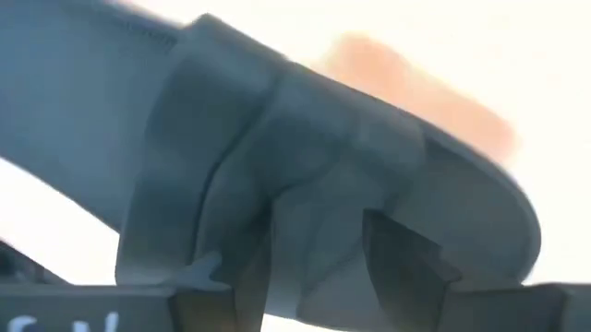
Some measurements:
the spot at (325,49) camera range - 4.4 inches.
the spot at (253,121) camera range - 4.2 inches.
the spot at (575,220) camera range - 4.5 inches.
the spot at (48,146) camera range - 5.6 inches.
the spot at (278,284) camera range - 5.1 inches.
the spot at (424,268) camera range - 2.6 inches.
